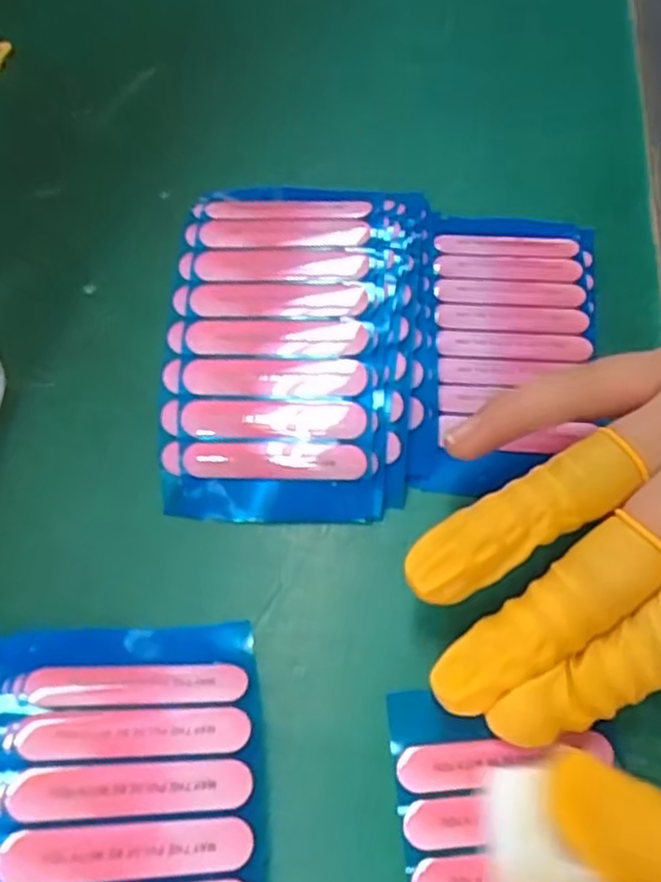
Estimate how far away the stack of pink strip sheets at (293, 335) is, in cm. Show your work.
Edges: (293, 189), (293, 524)
Physical span ≈ 9.9 cm
Span in the image = 524 - 189 = 335 px
Focal length ≈ 700 px
Depth = focal length · physical span / span in the image = 700 · 9.9 / 335 = 20.7 cm
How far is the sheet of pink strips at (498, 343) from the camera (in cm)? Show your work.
Edges: (489, 217), (475, 497)
Physical span ≈ 9.4 cm
Span in the image = √((489 - 475)² + (497 - 217)²) = 280 px
Depth = focal length · physical span / span in the image = 700 · 9.4 / 280 = 23.5 cm
